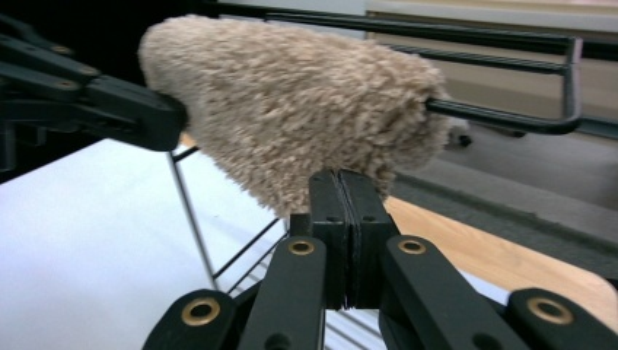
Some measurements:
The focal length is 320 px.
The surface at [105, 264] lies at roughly 0.380 metres from the camera.
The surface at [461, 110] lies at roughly 0.102 metres from the camera.
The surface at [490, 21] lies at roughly 1.046 metres from the camera.
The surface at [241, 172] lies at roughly 0.150 metres from the camera.
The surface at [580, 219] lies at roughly 1.247 metres from the camera.
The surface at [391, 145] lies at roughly 0.107 metres from the camera.
